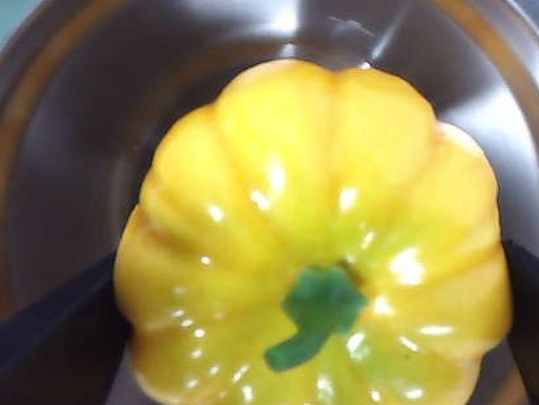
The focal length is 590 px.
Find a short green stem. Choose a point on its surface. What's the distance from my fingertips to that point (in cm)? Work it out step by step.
Where the fingertips would meet: at (319, 266), depth ≈ 12.3 cm
Short green stem: at (323, 303), depth ≈ 10.3 cm
Ahead = object depth - fingertip depth = 10.3 - 12.3 = -2.0 cm
Right of the fingertips ≈ 0.0 cm
Down from the fingertips ≈ 0.2 cm
Distance = √(ahead² + right² + down²) = √((-2.0)² + 0.0² + 0.2²) = 2.0 cm
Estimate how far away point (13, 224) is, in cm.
14.6
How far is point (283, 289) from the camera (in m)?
0.10
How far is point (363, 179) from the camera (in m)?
0.11
